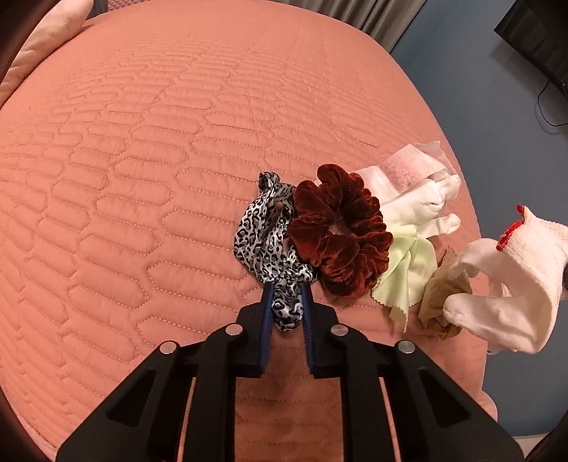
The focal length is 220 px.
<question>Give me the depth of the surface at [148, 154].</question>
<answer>around 5 in</answer>
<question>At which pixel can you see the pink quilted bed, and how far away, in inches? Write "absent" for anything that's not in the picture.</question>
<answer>[141, 177], 5 in</answer>
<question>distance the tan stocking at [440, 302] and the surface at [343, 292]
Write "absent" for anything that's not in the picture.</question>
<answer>around 3 in</answer>
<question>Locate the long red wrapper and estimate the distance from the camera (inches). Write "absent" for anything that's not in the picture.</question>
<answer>absent</answer>
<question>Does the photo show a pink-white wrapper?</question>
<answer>yes</answer>
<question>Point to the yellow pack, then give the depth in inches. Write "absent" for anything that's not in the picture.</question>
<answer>absent</answer>
